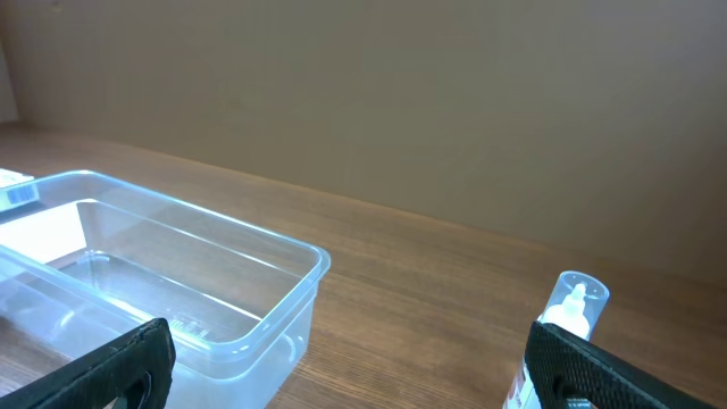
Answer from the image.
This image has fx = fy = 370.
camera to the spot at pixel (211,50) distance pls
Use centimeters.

65 centimeters.

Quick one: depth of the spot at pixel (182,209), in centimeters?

36 centimeters.

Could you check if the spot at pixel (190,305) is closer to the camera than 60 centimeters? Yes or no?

Yes.

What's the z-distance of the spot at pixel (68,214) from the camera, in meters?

0.39 meters.

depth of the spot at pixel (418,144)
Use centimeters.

59 centimeters.

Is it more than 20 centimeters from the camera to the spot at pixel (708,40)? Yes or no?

Yes.

